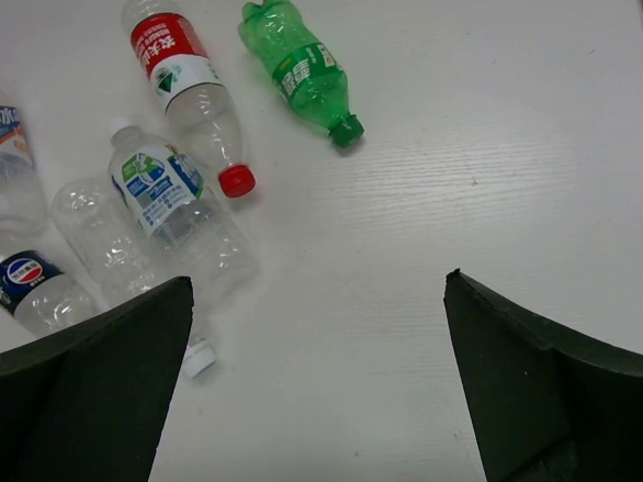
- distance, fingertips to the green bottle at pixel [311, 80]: 28.1 centimetres
